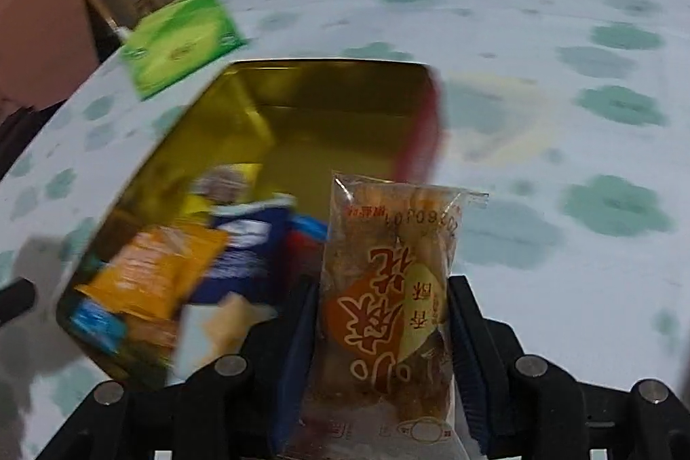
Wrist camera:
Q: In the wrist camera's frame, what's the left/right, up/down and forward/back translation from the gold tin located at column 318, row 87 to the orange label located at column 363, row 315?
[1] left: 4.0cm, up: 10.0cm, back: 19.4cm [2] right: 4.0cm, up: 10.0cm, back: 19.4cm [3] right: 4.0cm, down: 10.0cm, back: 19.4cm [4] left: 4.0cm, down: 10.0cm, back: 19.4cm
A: 3
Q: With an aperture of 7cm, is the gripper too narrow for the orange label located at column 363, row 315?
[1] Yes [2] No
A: 2
